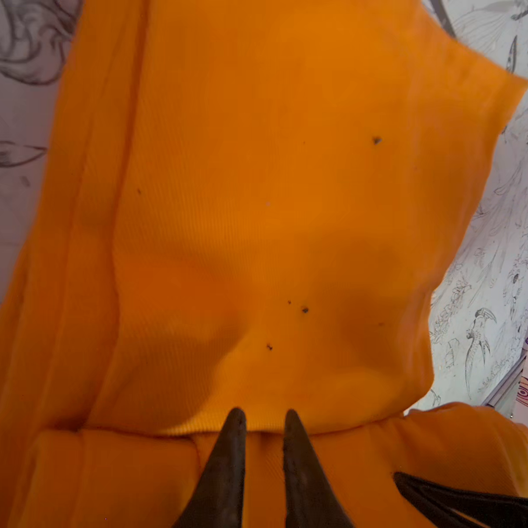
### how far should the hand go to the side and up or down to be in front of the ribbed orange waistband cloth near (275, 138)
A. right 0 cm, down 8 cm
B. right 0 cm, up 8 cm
B. right 0 cm, up 8 cm

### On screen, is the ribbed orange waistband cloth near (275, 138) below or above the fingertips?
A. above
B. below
A. above

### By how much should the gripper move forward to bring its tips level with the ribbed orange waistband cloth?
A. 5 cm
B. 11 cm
A. 5 cm

